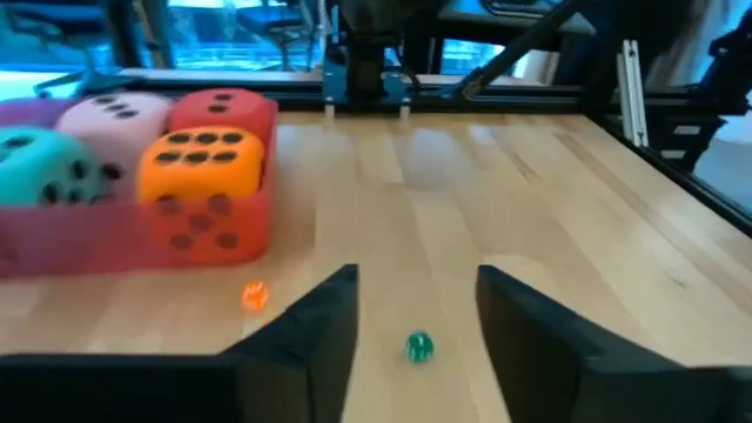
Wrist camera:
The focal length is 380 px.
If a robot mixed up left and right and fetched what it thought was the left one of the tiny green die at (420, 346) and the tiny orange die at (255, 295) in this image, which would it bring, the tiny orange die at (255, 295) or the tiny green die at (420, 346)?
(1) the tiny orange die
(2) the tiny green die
(2)
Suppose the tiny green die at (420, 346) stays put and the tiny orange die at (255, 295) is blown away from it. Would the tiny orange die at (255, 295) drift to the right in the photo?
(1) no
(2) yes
(1)
